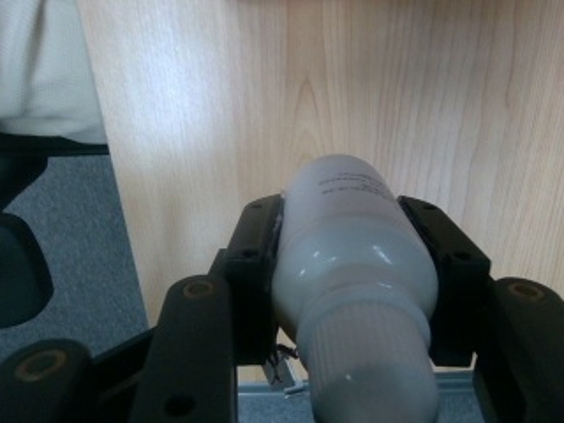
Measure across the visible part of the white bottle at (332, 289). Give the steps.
Real span ≈ 3.2 cm
Edge pixels: (274, 290), (436, 288)
Apparent span = √((436 − 274)² + (290 − 288)²) = 162 px
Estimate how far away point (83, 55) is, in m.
0.251
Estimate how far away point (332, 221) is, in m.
0.075
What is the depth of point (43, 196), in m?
0.862
